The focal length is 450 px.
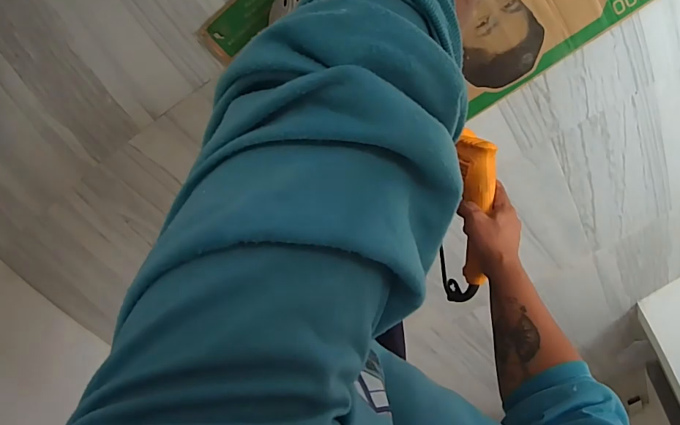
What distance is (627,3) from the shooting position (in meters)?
0.79

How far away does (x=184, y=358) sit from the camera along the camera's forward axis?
125 mm

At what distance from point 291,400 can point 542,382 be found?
34.6 cm

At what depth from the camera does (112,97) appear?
3.217ft

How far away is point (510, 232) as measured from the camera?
0.53m

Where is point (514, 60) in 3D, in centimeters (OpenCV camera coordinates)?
(38.6, -33.3, 91.0)

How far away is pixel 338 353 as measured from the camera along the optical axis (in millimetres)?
145

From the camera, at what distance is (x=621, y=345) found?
194.3 cm

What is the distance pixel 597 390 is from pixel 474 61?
76.6 cm

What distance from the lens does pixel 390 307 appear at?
17.8 centimetres

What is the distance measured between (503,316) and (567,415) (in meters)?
0.15

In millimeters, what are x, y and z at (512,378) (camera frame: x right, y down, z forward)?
(164, 174, 410)

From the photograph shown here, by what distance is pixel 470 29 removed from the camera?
0.86 meters

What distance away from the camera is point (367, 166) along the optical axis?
15.0cm

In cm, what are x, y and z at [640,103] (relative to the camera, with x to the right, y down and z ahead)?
(80.3, -26.8, 99.3)

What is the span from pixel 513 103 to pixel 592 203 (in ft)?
1.62
